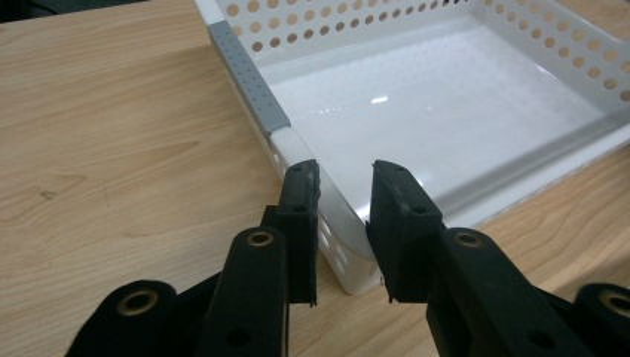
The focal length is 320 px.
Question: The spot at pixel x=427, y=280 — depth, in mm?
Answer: ~81mm

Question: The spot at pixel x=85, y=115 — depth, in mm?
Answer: ~228mm

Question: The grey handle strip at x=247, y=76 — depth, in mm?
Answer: ~132mm

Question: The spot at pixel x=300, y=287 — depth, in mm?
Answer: ~81mm

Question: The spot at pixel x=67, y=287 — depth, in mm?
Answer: ~165mm

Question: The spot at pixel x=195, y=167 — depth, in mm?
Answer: ~211mm

